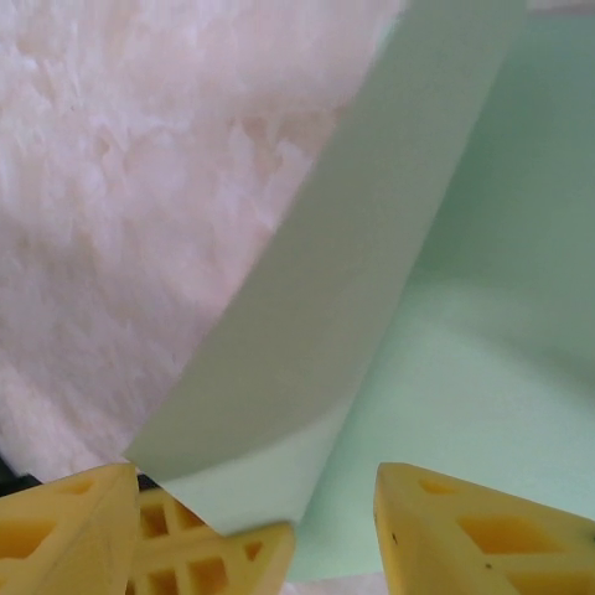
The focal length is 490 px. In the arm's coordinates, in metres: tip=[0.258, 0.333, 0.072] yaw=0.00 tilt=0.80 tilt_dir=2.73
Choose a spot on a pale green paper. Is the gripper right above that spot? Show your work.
Pale green paper: at (508, 383)
Where the gripper would land: (404, 402)
Offset right in the image ≈ 0.026 m
Offset up in the image ≈ 0.011 m
Image right, in the arm's axes = (cos(yaw), sin(yaw)) = (cos(0.00), sin(0.00)) = (1.000, 0.000)
Image up, in the arm's axes = (-sin(yaw), cos(yaw)) = (0.000, 1.000)
Move = offset right · image right + offset up · image up = 0.026 · (1.000, 0.000) + 0.011 · (0.000, 1.000) = (0.026, 0.011) m
Goal = tip + move = (0.258, 0.333) + (0.026, 0.011) = (0.284, 0.344) m
Distance to move = √(0.026² + 0.011²) = 0.028 m
Lined up (within 0.02 m)? 0.028 ≥ 0.02, so no
